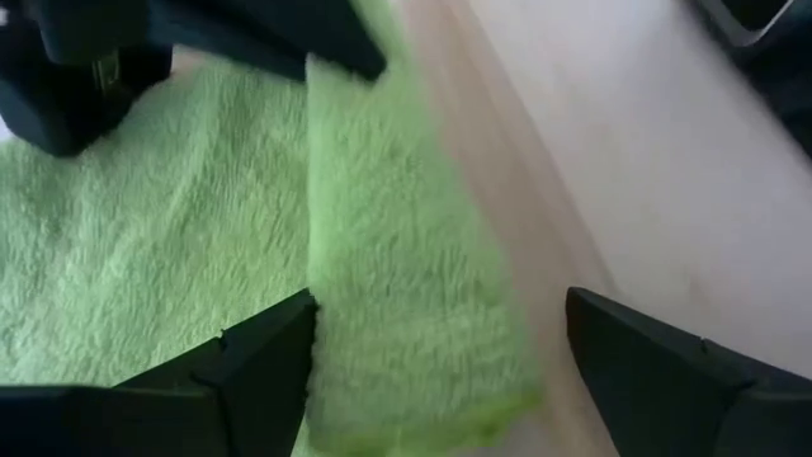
- What side-to-side motion aligns the claw with the green towel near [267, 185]? Answer in centimeters.
- Roughly 6.1 cm left for the green towel.
- In the direction the fingers point, how far is the green towel ahead of the jaws? Answer in centimeters.
- Still 4.6 cm.
